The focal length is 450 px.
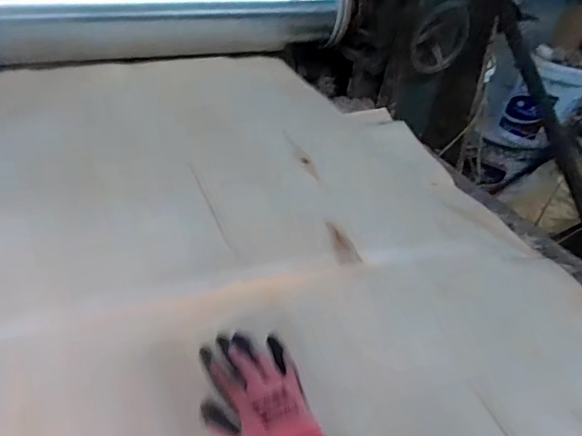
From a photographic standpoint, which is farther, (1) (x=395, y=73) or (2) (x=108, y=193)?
(1) (x=395, y=73)

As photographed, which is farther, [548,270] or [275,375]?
[548,270]

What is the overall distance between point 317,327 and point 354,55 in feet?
3.757

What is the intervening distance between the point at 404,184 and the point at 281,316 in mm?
398

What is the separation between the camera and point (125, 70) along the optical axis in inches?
47.73

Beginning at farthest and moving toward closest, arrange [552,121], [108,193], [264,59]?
[552,121] > [264,59] > [108,193]

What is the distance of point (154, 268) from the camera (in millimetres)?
681

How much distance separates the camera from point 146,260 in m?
0.693

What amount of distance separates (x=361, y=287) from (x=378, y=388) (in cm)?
15.0

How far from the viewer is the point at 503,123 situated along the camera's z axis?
2.404m

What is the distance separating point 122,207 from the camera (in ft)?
2.505

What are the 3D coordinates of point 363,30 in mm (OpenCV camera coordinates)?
(204, -548, 1456)

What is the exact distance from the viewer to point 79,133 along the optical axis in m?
0.931

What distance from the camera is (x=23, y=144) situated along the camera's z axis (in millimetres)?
834

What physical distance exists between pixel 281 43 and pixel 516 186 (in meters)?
1.614

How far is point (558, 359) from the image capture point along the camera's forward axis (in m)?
0.638

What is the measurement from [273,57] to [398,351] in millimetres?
952

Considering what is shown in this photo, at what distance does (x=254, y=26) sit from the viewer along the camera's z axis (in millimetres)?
1267

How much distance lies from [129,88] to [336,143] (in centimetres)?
56.7

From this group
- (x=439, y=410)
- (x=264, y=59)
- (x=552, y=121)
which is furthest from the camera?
(x=552, y=121)

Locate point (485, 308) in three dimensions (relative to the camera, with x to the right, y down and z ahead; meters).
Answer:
(0.280, 0.135, 0.681)

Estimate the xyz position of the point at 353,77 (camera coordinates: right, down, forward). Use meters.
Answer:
(0.193, -0.445, 1.564)
